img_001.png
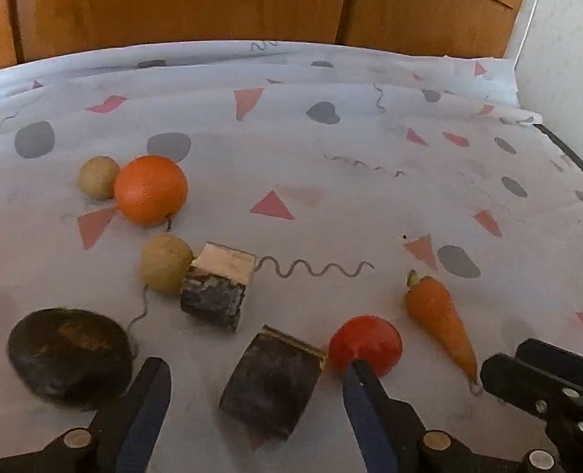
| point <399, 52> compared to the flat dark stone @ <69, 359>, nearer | The flat dark stone @ <69, 359>. |
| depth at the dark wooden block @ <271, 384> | 11 cm. |
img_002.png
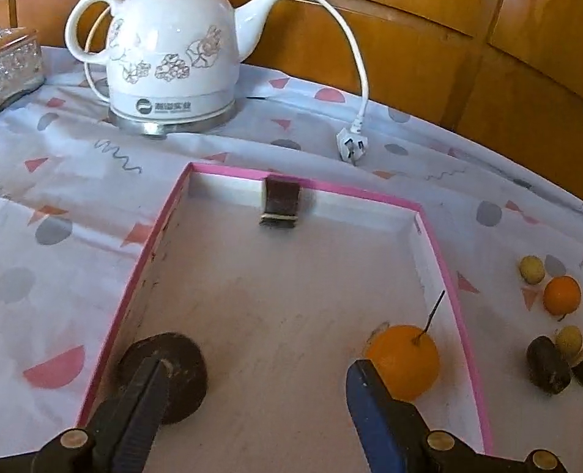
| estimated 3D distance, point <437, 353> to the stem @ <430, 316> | 6 cm. |
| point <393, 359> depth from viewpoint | 18 cm. |
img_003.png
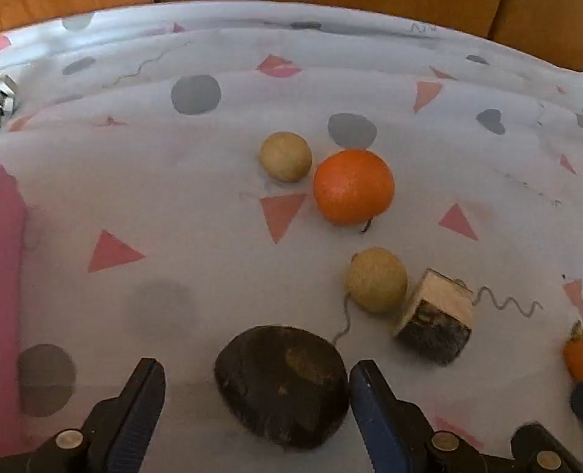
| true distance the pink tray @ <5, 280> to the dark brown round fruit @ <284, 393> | 12 cm. |
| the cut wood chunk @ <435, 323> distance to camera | 13 cm. |
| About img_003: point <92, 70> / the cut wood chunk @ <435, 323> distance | 30 cm. |
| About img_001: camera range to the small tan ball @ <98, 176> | 19 cm. |
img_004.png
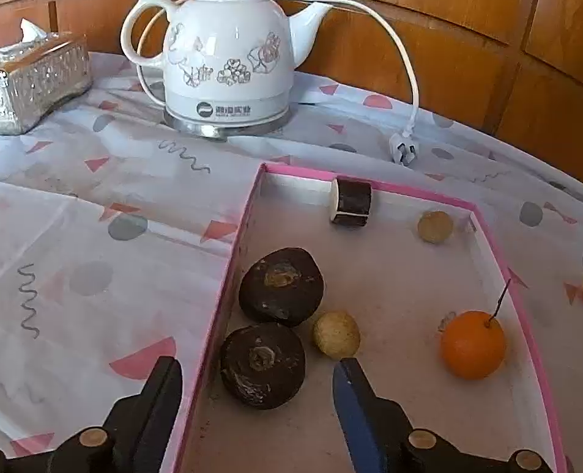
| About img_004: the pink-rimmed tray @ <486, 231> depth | 28 cm. |
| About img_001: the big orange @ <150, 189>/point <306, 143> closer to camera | The big orange @ <150, 189>. |
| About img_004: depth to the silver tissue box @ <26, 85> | 36 cm. |
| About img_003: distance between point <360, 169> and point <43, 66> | 30 cm. |
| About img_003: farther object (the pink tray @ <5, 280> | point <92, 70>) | Point <92, 70>. |
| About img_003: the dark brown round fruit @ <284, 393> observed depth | 10 cm. |
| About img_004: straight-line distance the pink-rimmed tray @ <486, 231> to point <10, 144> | 52 cm. |
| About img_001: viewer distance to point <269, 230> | 21 cm. |
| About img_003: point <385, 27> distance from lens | 34 cm. |
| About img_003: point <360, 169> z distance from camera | 17 cm. |
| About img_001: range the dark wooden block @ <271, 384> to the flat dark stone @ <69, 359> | 7 cm. |
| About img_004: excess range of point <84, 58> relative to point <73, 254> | 21 cm. |
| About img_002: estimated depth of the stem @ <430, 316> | 23 cm. |
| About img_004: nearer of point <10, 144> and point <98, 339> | Point <98, 339>. |
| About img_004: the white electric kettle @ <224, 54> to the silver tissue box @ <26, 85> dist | 26 cm. |
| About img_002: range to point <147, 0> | 30 cm. |
